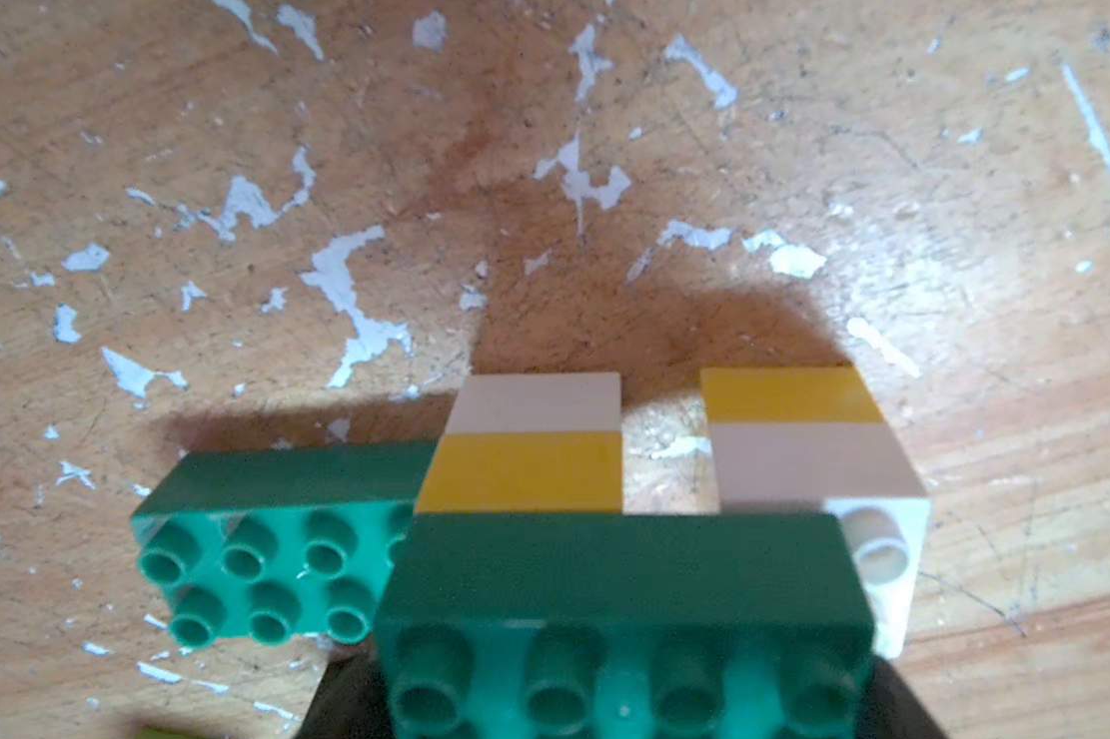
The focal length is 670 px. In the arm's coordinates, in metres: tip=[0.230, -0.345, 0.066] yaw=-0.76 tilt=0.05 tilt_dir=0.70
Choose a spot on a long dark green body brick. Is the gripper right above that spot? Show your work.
Long dark green body brick: at (607, 653)
Spot straight below the gripper: (616, 690)
Offset right in the picture ≈ 0.000 m
Offset up in the picture ≈ 0.015 m
Picture right, in the arm's axes = (cos(yaw), sin(yaw)) = (cos(-0.76), sin(-0.76)) = (0.725, -0.689)
Picture up, in the arm's axes = (-sin(yaw), cos(yaw)) = (0.689, 0.725)
Move = offset right × picture right + offset up × picture up = 0.000 × (0.725, -0.689) + 0.015 × (0.689, 0.725) = (0.010, 0.011) m
New position = tip + move = (0.230, -0.345) + (0.010, 0.011) = (0.240, -0.334) m
Length of the move = √(0.010² + 0.011²) = 0.015 m
Lined up (within 0.02 m)? 0.015 < 0.02, so yes
